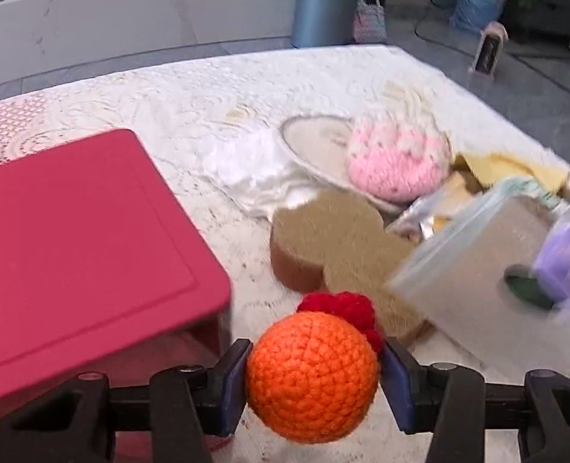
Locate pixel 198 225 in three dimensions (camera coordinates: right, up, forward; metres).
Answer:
(-0.065, 0.004, 0.334)

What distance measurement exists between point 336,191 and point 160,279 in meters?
0.20

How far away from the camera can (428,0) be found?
242.2 centimetres

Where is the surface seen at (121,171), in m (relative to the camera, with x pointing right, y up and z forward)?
(-0.068, 0.025, 0.177)

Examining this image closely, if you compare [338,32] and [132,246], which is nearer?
[132,246]

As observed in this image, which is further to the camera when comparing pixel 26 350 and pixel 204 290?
pixel 204 290

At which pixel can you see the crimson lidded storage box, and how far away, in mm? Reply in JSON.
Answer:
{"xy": [35, 261], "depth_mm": 137}

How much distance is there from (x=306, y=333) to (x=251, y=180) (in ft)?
0.76

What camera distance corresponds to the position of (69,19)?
1.40m

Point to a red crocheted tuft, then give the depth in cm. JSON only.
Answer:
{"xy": [342, 310], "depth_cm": 14.4}

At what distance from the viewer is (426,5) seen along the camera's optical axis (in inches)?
96.06

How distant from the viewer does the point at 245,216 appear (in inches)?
13.55

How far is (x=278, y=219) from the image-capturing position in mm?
296

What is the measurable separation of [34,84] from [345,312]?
1.67 meters

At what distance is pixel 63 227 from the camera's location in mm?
150

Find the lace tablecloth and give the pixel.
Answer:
(211, 104)

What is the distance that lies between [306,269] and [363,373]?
0.512ft

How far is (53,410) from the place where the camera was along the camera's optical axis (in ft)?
0.27

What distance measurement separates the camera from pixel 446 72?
1810mm

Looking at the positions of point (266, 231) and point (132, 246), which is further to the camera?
point (266, 231)
